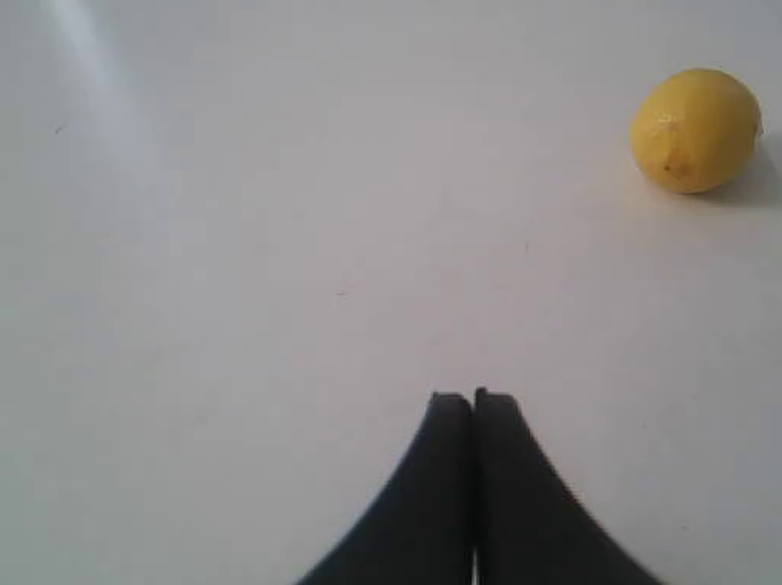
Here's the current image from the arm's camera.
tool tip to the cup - Not in frame
